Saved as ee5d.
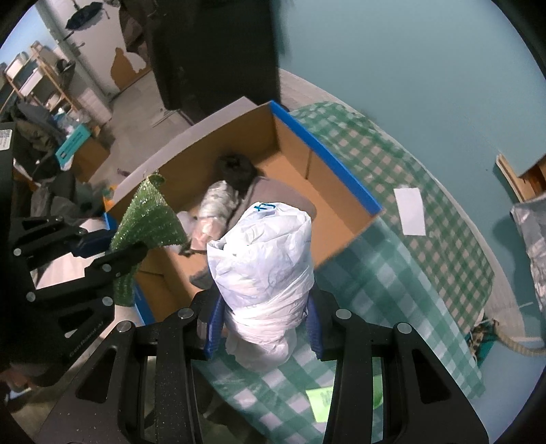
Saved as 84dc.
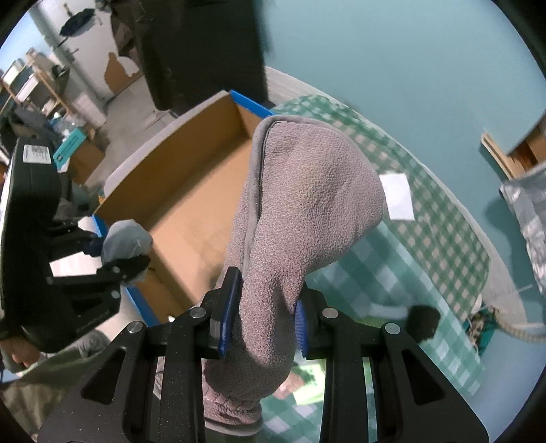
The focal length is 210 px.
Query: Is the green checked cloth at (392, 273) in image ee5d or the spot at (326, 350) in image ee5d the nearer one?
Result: the spot at (326, 350) in image ee5d
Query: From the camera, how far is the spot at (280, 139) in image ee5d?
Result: 34.1 cm
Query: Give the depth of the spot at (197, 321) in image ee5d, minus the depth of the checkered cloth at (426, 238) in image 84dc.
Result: -53.2 cm
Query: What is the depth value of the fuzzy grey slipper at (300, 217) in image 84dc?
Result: 10.2 cm
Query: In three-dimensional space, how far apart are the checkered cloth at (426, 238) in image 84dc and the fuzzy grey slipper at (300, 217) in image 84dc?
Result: 77.4 cm
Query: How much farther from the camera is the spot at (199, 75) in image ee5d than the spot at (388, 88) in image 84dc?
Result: 13.1 cm
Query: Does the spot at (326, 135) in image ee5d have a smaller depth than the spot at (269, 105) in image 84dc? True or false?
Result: true
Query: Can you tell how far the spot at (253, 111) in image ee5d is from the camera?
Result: 28.0 cm
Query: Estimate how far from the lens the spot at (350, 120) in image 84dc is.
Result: 75.7 cm
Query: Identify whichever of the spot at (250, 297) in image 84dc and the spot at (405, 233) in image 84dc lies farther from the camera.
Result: the spot at (405, 233) in image 84dc
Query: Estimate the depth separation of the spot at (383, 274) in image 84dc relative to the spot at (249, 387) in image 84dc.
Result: 21.2 cm
